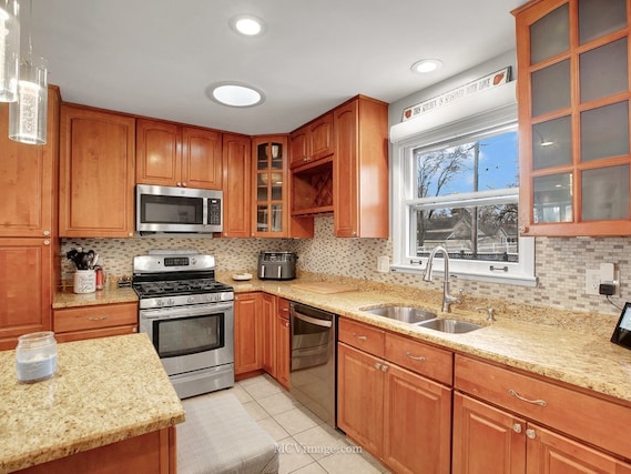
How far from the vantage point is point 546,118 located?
1.54 metres

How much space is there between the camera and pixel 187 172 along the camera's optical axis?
127 inches

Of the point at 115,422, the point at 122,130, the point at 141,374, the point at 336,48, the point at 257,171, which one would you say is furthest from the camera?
the point at 257,171

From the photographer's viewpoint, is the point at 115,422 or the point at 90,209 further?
the point at 90,209

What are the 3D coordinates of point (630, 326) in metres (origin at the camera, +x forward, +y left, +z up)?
(1.41, -1.30, -0.37)

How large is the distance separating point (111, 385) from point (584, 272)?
206 centimetres

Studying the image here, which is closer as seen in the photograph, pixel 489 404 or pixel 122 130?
pixel 489 404

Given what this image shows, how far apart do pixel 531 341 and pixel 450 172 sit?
1324 mm

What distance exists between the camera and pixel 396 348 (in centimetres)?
185

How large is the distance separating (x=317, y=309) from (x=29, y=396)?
165cm

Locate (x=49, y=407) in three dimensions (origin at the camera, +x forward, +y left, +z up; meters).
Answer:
(0.96, 0.73, -0.47)

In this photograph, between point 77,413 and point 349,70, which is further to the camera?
point 349,70

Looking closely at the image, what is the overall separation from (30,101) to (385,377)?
1.99m

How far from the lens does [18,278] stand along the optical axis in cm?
229

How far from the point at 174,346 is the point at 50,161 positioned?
1606 mm

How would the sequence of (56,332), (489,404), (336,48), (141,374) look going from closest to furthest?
(141,374) → (489,404) → (336,48) → (56,332)

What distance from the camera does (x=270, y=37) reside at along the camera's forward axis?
181 centimetres

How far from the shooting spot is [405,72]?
221 centimetres

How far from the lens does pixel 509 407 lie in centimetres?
136

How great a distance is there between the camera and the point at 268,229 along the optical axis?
3.56 metres

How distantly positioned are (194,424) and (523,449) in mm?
1309

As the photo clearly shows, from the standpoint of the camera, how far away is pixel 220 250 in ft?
12.2

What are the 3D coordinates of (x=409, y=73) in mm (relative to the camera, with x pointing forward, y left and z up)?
(2221, -609, 1053)
